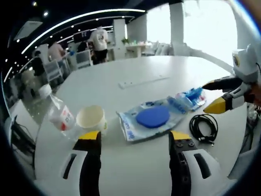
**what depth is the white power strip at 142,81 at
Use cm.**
It's 45.8 centimeters away.

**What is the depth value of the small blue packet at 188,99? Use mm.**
The small blue packet at 188,99 sits about 271 millimeters away.

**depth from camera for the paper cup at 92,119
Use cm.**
20.6 centimeters, roughly.

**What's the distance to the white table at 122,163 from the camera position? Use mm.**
Somewhere near 153 millimeters.

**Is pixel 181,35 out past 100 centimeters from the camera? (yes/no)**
yes

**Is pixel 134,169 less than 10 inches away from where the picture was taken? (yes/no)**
yes

